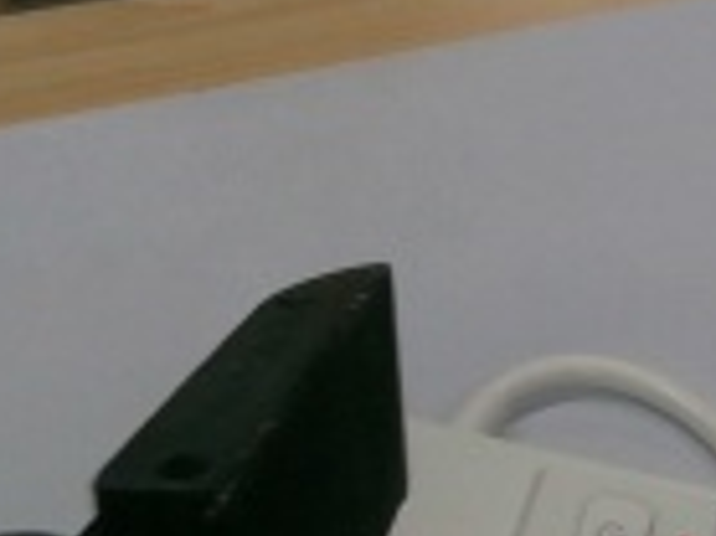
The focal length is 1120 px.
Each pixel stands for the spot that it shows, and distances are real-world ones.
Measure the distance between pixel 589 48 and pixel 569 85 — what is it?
0.023 m

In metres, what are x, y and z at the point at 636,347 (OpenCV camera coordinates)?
(0.068, 0.020, 0.271)

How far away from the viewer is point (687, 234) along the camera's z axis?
298 millimetres

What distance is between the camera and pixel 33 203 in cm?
33.1

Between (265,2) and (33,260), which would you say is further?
(265,2)

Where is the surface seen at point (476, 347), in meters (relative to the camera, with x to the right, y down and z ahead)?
(0.029, 0.020, 0.277)

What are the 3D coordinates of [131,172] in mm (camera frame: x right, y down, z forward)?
(-60, -27, 337)

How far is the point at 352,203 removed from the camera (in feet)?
1.049

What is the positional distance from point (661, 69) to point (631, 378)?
5.42 inches

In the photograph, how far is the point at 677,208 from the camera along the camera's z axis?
30.6 centimetres

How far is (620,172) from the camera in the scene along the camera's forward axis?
319mm

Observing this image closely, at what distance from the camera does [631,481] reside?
214mm

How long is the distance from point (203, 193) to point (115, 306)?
0.146ft

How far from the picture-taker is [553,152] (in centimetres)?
32.8

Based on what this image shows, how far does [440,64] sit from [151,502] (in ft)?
1.001

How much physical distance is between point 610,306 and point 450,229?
0.051 m

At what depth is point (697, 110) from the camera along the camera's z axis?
1.106 ft

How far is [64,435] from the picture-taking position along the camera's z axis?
0.273 m

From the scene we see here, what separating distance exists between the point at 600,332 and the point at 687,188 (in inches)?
2.47
